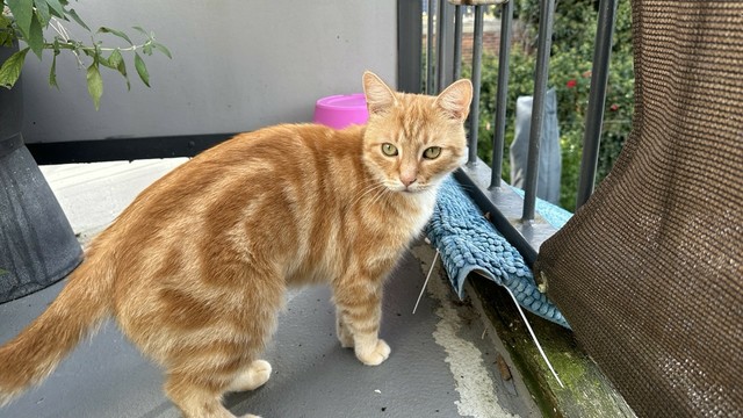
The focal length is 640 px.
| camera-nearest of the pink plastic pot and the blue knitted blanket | the blue knitted blanket |
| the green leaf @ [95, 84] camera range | 1032 mm |
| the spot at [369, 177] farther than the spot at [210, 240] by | 167 mm |
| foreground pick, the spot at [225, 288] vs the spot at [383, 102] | the spot at [225, 288] |
